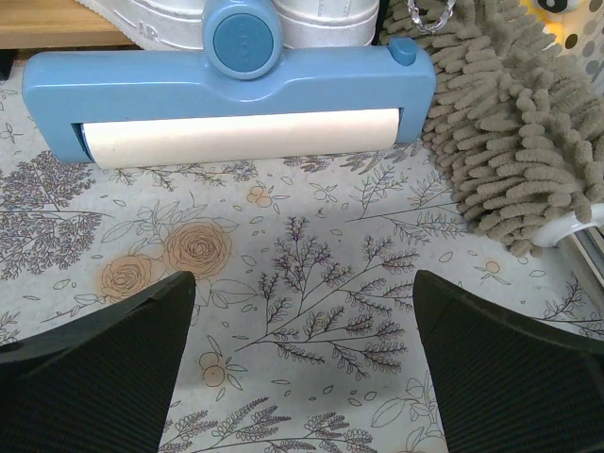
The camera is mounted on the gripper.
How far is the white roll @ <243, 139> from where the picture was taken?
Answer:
About 0.217 m from the camera.
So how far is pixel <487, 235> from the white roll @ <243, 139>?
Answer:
Approximately 0.163 m.
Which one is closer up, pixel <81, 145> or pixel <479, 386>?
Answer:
Pixel <479, 386> is the nearer one.
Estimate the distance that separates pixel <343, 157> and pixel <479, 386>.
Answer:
About 0.188 m.
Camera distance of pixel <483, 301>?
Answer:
Somewhere near 0.104 m.
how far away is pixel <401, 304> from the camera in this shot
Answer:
The depth is 0.204 m.
